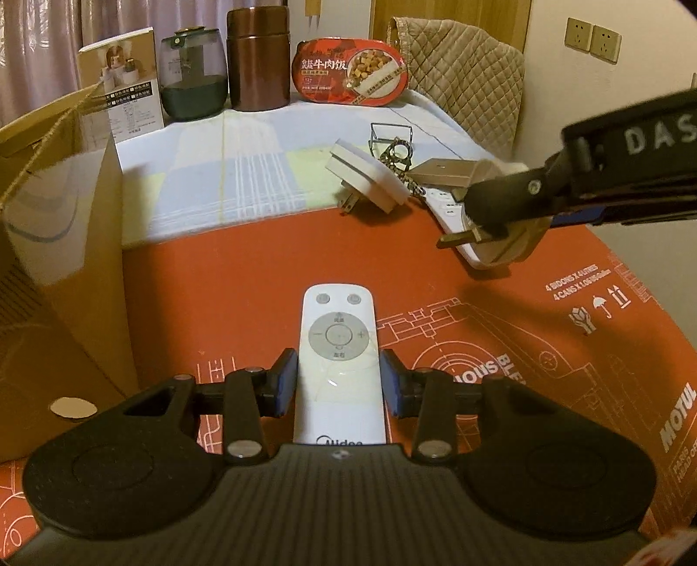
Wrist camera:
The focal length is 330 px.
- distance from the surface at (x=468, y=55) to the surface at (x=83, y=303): 32.7 inches
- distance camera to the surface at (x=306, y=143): 15.5 inches
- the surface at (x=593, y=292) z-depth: 8.8 inches
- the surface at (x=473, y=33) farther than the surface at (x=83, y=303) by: 17.9 inches
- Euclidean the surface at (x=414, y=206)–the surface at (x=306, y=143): 7.1 inches
